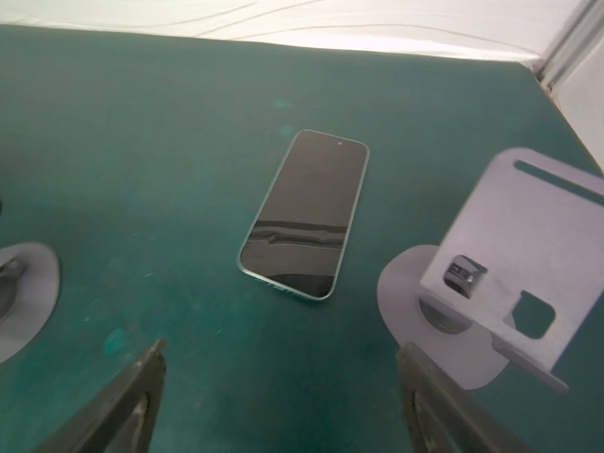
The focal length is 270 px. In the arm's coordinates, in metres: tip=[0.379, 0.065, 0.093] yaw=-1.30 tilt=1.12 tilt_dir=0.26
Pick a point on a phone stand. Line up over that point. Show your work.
Phone stand: at (542, 236)
Going straight down, the gripper lands at: (275, 385)
Error right in the image ~ 0.116 m
Error up in the image ~ 0.043 m
Image right, in the arm's axes = (cos(yaw), sin(yaw)) = (cos(-1.30), sin(-1.30)) = (0.267, -0.964)
Image up, in the arm's axes = (-sin(yaw), cos(yaw)) = (0.964, 0.267)
Move = error right * image right + error up * image up = 0.116 * (0.267, -0.964) + 0.043 * (0.964, 0.267) = (0.072, -0.100) m
Target = tip + move = (0.379, 0.065) + (0.072, -0.100) = (0.451, -0.035) m
Distance to move = sqrt(0.072**2 + (-0.100)**2) = 0.123 m
Lined up to begin with (within 0.02 m)? 0.123 >= 0.02, so no
